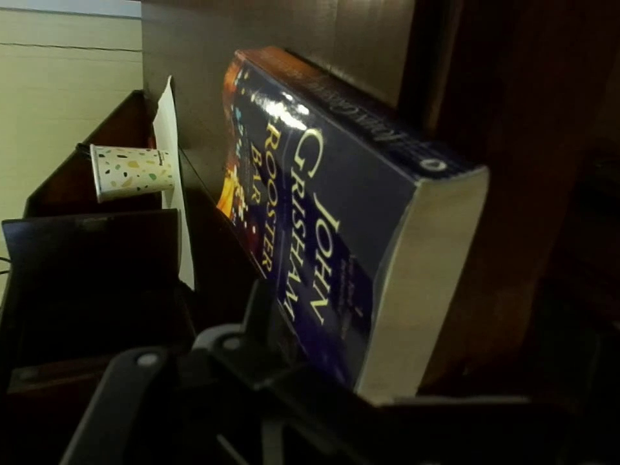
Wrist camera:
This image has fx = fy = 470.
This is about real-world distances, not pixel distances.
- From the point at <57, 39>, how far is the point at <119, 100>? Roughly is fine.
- ~0.22m
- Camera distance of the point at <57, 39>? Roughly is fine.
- ~1.31m
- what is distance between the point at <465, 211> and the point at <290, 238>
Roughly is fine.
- ~0.10m
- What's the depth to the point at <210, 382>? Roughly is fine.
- ~0.11m
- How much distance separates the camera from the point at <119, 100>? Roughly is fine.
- ~1.44m
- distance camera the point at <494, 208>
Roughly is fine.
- ~0.23m
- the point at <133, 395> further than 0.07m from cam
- Yep
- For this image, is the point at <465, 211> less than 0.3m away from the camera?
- Yep
